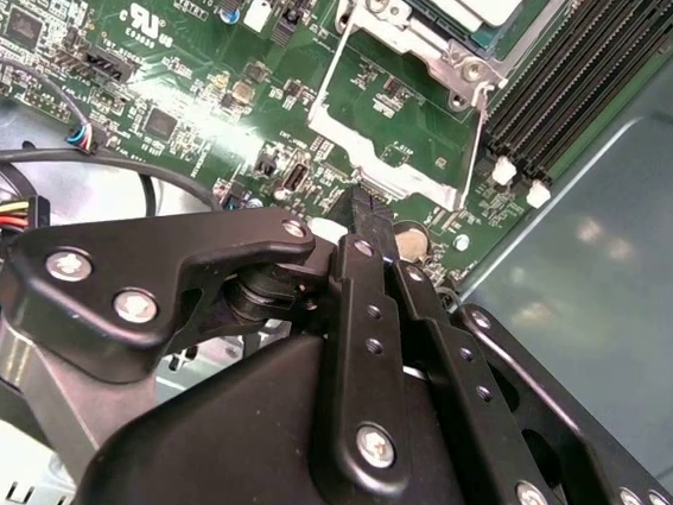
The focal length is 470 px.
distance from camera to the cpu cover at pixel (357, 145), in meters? I'd estimate 0.201 m.
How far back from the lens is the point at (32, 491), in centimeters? Looks like 18.6 cm.
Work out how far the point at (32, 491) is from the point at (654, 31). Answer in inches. 12.0 in
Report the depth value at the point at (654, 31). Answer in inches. Its depth is about 7.2 in.
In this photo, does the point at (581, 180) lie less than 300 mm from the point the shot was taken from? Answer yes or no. Yes
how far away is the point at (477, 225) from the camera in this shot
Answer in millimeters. It's about 227 mm away.
